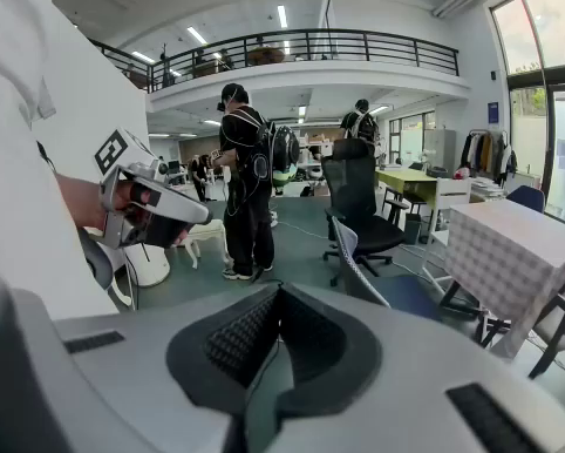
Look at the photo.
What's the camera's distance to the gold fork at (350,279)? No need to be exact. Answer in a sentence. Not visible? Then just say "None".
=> None
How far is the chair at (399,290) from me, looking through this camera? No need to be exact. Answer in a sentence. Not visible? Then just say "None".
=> The camera sees the chair at (399,290) at a depth of 0.8 m.
